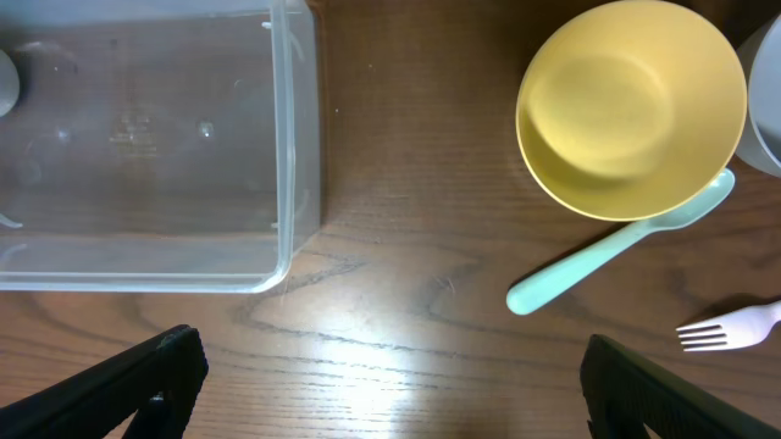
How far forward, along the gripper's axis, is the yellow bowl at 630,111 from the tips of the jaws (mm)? Approx. 191mm.
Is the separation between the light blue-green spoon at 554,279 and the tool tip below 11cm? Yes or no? No.
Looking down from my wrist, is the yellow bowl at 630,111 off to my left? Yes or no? No.
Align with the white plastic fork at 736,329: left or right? Right.
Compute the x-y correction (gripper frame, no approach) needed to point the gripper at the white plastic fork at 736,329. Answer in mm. Right: 229mm, then down: 103mm.
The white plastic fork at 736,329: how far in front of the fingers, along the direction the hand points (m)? Approx. 0.134m.
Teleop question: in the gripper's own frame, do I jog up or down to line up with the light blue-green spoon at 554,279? Down.
